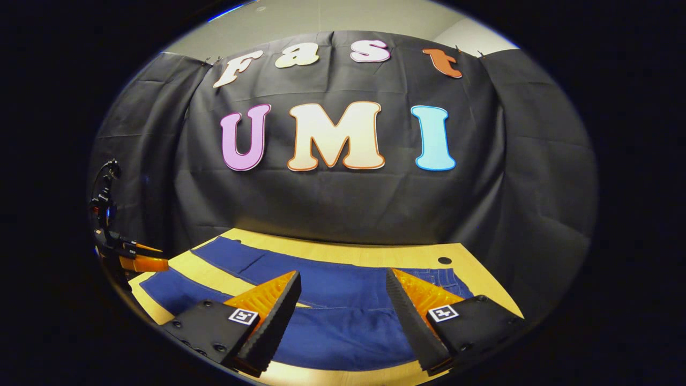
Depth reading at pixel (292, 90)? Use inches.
21.1 in
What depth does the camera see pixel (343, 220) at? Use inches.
24.0 in
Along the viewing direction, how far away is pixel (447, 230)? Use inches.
23.4 in
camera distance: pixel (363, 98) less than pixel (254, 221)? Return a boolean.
true
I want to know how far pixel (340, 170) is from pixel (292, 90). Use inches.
17.0 in
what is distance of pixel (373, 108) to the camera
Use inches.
20.5 in
